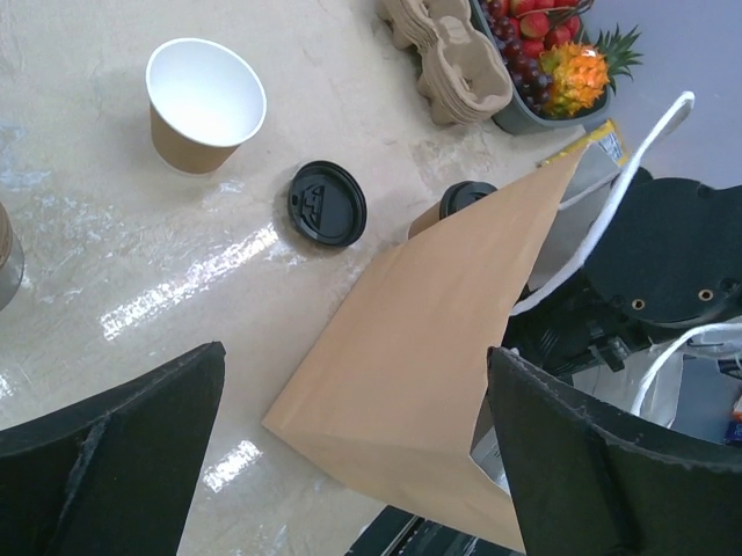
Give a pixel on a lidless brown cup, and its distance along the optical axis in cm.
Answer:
(206, 101), 35 cm
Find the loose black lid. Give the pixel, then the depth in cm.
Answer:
(328, 203), 47 cm
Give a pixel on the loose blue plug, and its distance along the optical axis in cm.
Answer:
I don't see the loose blue plug anywhere in the frame.
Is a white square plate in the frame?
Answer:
no
